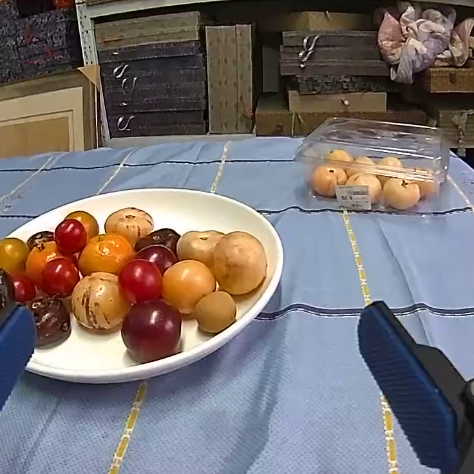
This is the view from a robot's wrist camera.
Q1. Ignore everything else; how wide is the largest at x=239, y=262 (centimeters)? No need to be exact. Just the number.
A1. 4

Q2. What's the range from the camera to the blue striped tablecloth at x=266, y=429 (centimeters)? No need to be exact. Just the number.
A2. 19

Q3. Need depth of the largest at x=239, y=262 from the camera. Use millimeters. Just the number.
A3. 274

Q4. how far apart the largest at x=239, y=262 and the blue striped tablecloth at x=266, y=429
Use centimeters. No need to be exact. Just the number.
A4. 12

